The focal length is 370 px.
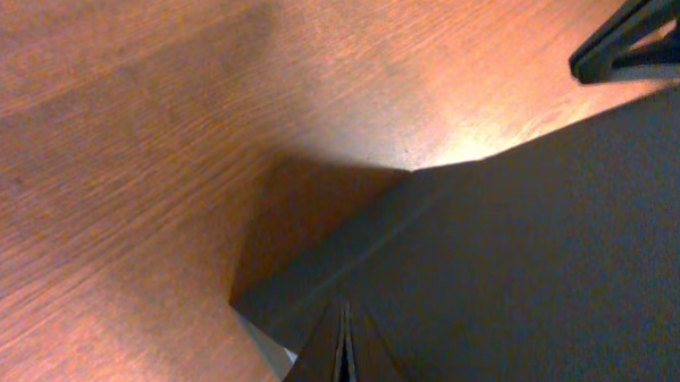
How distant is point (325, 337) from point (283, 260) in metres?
0.22

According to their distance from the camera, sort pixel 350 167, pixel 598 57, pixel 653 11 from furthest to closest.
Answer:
pixel 350 167 → pixel 598 57 → pixel 653 11

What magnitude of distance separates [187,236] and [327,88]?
0.530ft

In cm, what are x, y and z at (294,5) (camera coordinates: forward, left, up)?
(30.0, 3.7, 15.2)

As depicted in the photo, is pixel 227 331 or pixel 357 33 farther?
pixel 357 33

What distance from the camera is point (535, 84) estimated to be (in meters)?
0.47

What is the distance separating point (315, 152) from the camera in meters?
0.30

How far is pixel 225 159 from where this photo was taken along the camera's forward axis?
10.53 inches

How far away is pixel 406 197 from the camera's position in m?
0.29

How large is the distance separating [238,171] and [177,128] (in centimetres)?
5.0

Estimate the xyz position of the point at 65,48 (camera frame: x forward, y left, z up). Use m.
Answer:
(0.222, 0.165, 0.086)

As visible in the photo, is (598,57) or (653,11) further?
(598,57)

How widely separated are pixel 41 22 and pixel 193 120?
9.7cm

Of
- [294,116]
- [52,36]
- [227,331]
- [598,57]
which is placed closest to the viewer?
[598,57]

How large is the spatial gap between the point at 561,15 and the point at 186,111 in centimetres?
52.7

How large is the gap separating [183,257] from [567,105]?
1.718 ft

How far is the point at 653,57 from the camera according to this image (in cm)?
20.1

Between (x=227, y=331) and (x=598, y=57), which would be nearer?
(x=598, y=57)

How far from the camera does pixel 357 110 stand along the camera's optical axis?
0.33 metres

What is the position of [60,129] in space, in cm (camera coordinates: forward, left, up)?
(22.0, 16.6, 3.6)

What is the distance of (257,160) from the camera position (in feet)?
0.92

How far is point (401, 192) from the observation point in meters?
0.31

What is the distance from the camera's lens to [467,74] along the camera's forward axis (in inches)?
15.84
